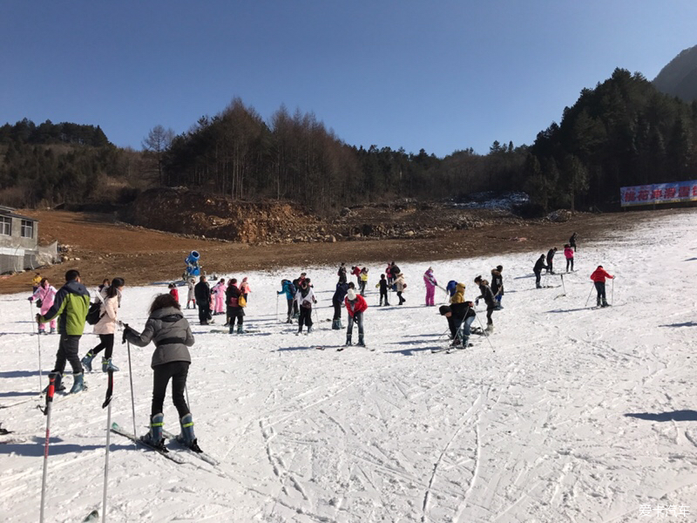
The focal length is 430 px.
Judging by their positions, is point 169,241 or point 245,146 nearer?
point 169,241

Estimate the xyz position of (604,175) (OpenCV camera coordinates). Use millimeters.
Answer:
(37321, -12525, 63312)

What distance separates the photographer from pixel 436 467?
4.82 metres

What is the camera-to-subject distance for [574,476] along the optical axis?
456 cm

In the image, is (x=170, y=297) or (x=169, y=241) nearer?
(x=170, y=297)

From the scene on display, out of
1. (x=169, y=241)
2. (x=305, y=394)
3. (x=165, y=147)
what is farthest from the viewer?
(x=165, y=147)

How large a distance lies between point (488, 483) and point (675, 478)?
189cm

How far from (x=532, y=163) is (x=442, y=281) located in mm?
50569

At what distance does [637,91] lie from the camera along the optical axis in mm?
70250

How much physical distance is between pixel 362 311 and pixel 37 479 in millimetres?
7684

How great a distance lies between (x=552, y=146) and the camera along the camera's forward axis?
234 ft

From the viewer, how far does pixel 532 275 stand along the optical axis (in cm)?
2227

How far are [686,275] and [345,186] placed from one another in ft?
185

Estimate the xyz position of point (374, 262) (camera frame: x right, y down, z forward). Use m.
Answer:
(1.76, 0.09, 29.78)

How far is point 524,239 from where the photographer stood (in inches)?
1410

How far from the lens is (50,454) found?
4910mm

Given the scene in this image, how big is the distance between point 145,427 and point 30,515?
6.38 ft

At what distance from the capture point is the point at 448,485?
4430mm

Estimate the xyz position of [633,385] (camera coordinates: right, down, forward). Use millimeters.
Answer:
(4774, 2077, 7258)

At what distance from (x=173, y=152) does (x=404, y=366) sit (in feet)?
178

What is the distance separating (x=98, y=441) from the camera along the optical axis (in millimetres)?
5324

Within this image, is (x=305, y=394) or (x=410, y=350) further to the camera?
(x=410, y=350)

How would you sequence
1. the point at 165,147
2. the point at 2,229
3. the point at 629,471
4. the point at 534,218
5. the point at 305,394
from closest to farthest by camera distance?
the point at 629,471 < the point at 305,394 < the point at 2,229 < the point at 534,218 < the point at 165,147
